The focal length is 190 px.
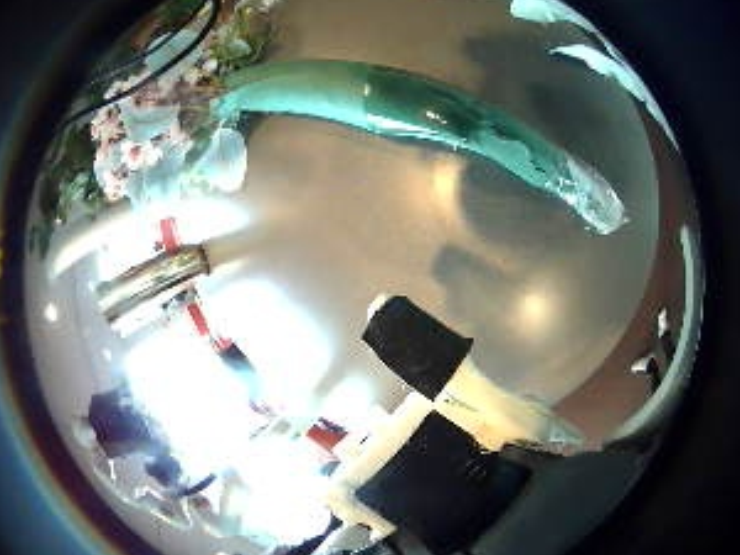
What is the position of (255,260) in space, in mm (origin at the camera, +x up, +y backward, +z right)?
(22, -214, -148)

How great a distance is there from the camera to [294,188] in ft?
0.455

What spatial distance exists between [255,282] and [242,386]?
3.531 ft

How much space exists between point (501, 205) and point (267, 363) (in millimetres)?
490

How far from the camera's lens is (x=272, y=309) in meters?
0.242

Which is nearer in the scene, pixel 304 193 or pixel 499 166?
pixel 499 166

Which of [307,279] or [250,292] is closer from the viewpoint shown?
[307,279]

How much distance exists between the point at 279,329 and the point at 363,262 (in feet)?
0.649

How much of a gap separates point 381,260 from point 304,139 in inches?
4.33

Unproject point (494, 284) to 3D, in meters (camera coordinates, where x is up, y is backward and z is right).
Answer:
(-0.005, -0.098, 0.073)

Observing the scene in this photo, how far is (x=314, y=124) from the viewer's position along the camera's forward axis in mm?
107

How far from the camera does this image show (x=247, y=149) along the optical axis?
0.145 m

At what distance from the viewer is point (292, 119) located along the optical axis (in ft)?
0.365

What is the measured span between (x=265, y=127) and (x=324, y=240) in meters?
0.127

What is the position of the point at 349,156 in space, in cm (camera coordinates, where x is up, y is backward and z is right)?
(7.9, -10.8, -1.3)

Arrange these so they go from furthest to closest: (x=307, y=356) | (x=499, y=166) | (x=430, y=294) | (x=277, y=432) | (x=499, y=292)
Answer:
(x=277, y=432) > (x=307, y=356) > (x=430, y=294) > (x=499, y=292) > (x=499, y=166)

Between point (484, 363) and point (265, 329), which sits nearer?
point (484, 363)

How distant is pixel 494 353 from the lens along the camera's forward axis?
11.3 cm

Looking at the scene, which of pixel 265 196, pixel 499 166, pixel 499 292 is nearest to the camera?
pixel 499 166

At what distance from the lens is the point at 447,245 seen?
0.338 ft

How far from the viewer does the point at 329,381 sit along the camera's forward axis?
0.248m

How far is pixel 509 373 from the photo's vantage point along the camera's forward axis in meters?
0.111

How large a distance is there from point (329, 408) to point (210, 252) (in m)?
0.393
